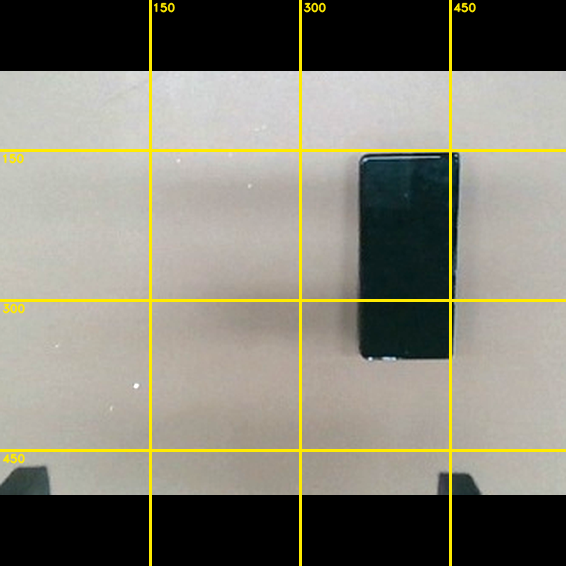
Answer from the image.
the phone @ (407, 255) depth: 48.5 centimetres
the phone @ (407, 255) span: 15.6 centimetres
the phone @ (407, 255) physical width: 7.1 centimetres
